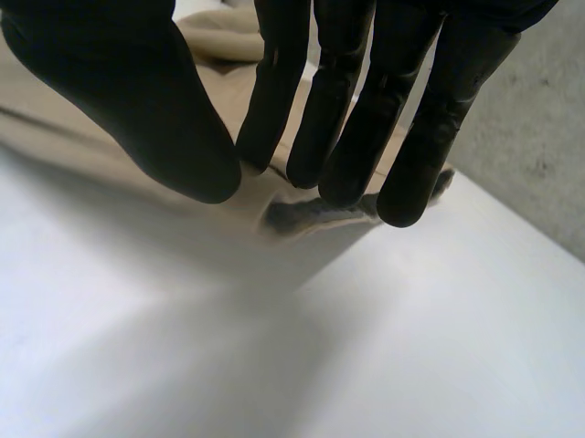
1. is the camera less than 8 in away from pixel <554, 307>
No
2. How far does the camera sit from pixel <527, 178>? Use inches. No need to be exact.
21 in
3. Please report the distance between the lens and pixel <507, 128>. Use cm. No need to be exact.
54 cm
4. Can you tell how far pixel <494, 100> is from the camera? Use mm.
546 mm
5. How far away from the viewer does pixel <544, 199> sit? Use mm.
528 mm
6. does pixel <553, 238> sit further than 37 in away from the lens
No
